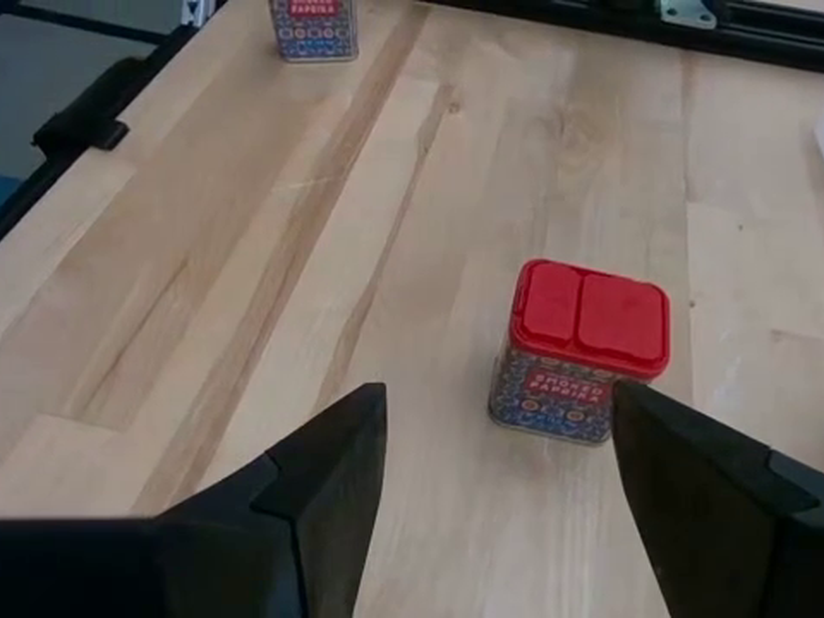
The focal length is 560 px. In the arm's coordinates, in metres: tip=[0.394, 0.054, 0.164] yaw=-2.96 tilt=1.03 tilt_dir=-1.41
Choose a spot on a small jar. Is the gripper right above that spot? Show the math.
Small jar: pixel (587, 333)
Spot straight below the gripper: (454, 591)
Offset right in the image ≈ 0.050 m
Offset up in the image ≈ 0.079 m
Image right, in the arm's axes = (cos(yaw), sin(yaw)) = (cos(-2.96), sin(-2.96)) = (-0.984, -0.181)
Image up, in the arm's axes = (-sin(yaw), cos(yaw)) = (0.181, -0.984)
Move = offset right × image right + offset up × image up = 0.050 × (-0.984, -0.181) + 0.079 × (0.181, -0.984) = (-0.035, -0.087) m
Goal = tip + move = (0.394, 0.054) + (-0.035, -0.087) = (0.359, -0.033) m
Length of the move = √((-0.035)² + (-0.087)²) = 0.094 m
Lined up (within 0.02 m)? 0.094 ≥ 0.02, so no
